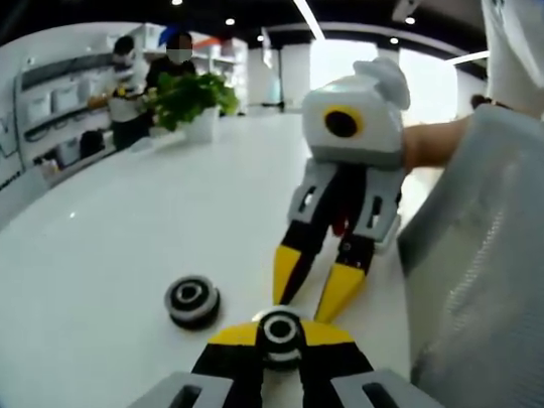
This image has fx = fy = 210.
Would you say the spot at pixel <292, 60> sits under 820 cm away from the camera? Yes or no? yes
